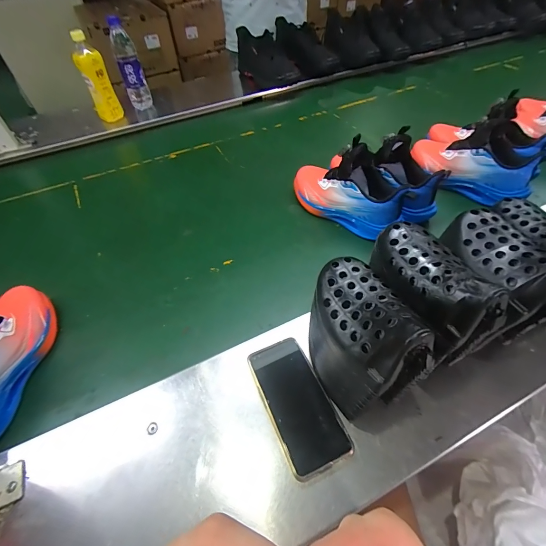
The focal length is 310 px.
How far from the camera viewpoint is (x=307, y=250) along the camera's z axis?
0.622m

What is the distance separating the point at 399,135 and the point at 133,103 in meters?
0.906

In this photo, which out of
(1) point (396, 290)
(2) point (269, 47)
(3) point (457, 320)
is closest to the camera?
(3) point (457, 320)

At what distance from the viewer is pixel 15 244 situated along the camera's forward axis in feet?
2.585

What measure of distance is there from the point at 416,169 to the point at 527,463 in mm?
531

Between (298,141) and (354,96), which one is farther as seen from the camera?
(354,96)

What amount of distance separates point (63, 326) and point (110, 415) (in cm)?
19.9

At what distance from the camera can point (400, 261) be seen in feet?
1.110

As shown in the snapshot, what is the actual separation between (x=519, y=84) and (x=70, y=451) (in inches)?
64.30

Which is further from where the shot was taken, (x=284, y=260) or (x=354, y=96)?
(x=354, y=96)

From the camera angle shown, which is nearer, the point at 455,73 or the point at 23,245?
the point at 23,245

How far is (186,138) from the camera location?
114.5cm

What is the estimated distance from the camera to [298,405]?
39.3 centimetres

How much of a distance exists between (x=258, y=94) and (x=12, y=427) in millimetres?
1160

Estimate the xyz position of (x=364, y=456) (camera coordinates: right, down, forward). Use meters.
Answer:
(0.106, 0.211, 0.362)

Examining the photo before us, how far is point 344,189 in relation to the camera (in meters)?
0.607

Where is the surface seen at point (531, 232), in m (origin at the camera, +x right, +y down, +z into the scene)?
(0.345, -0.054, 0.420)

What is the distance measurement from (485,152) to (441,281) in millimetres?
491

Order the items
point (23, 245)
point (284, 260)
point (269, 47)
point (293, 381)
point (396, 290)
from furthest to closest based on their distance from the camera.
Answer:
1. point (269, 47)
2. point (23, 245)
3. point (284, 260)
4. point (293, 381)
5. point (396, 290)

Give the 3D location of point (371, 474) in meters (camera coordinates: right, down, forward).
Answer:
(0.110, 0.225, 0.351)

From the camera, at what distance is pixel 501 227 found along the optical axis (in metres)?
0.399

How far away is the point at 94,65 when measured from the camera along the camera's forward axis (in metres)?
0.916

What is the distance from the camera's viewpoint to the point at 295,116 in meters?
1.014
